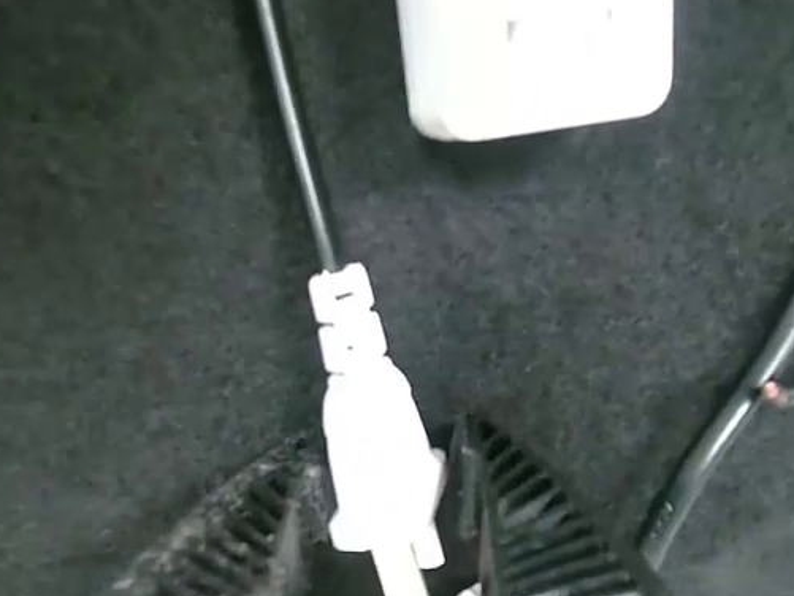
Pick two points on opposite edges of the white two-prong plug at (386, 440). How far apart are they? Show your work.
Physical span ≈ 1.6 cm
Opposite edges: (326, 445), (426, 437)
Span in pixels = √((426 − 326)² + (445 − 437)²) = 100 px
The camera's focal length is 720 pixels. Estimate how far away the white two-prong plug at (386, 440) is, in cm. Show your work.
Depth = focal length × physical span / span in pixels = 720 × 1.6 / 100 = 11.5 cm
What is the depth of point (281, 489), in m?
0.107
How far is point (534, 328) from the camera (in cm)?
12.0
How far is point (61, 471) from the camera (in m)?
0.110
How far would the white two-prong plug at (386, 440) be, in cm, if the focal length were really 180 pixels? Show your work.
Depth = focal length × physical span / span in pixels = 180 × 1.6 / 100 = 2.9 cm
